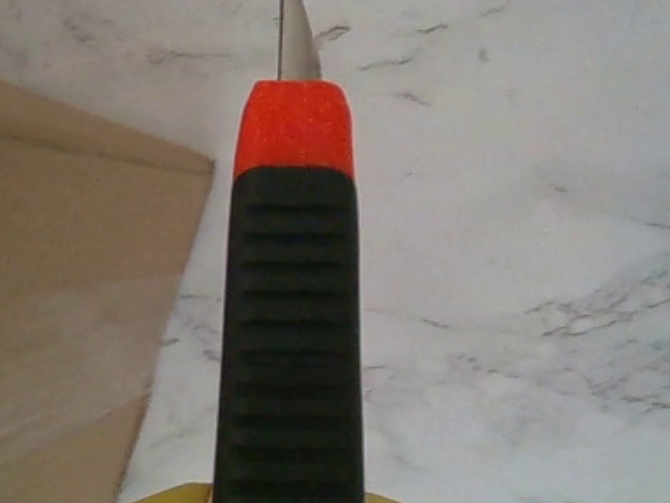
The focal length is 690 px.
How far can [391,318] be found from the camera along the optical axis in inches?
8.69

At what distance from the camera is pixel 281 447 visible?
0.062 meters

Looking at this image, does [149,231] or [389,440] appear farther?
[389,440]

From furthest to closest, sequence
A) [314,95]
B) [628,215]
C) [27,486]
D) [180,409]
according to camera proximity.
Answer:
[180,409] > [628,215] > [27,486] > [314,95]

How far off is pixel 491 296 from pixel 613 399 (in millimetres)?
46

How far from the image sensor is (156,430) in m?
0.237

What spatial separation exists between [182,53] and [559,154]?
0.126 metres

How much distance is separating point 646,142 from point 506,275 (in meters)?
0.054

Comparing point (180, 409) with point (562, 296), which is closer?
point (562, 296)

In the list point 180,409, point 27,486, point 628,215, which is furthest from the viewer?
point 180,409

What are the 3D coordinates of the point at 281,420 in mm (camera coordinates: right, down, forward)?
(-5, 15, 63)

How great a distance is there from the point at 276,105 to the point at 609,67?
16.0 centimetres

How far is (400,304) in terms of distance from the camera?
220mm

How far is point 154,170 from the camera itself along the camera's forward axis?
19.1 cm

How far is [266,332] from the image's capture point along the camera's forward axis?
0.065 m

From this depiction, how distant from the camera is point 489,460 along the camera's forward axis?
0.217m

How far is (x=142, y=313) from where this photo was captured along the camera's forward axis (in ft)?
0.704

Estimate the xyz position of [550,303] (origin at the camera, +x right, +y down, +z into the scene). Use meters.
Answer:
(0.064, 0.016, 0.211)

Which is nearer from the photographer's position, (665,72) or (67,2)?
(665,72)

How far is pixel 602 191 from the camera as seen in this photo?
0.681ft

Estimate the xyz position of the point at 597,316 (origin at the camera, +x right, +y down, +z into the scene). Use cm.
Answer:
(7.7, 1.9, 20.9)

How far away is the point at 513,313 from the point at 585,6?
0.303ft

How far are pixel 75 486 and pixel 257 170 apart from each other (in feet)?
0.582
